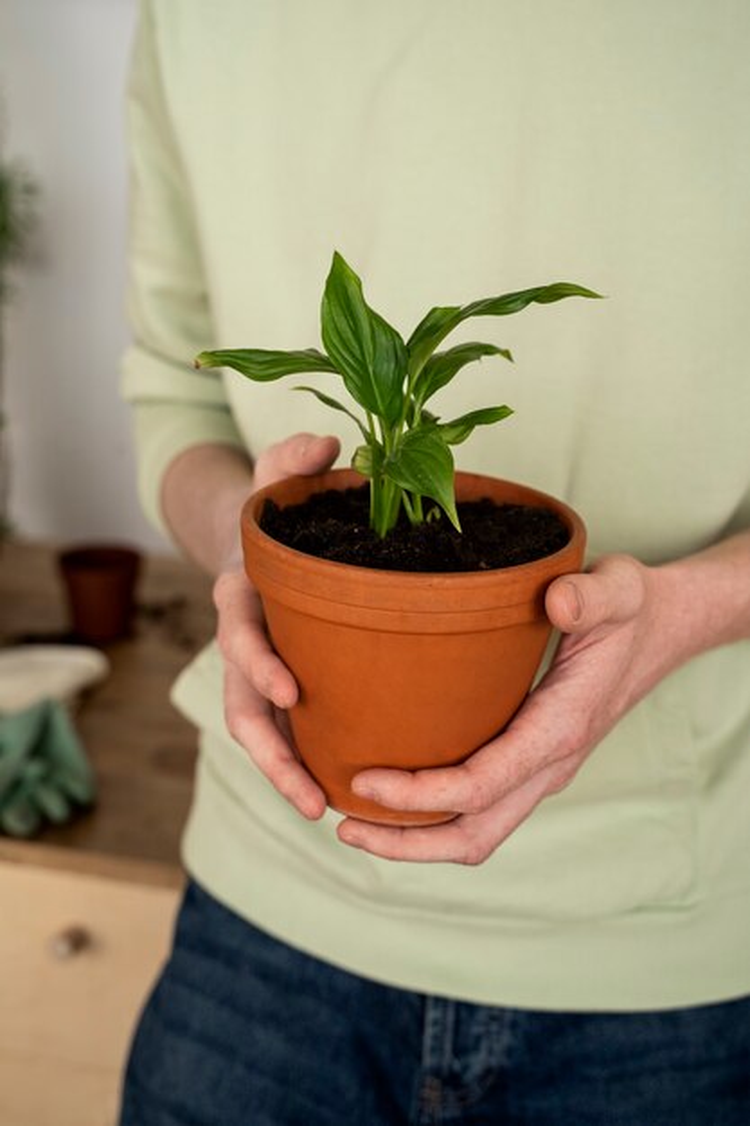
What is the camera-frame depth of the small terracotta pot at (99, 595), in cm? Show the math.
Edge pixels: (99, 544), (99, 647)
Real size parallel to the image plane ≈ 13.1 cm
Size in pixels = 647 − 544 = 103 px
Focal length ≈ 1140 px
Depth = focal length × real size ÷ size in pixels = 1140 × 13.1 ÷ 103 = 145.0 cm
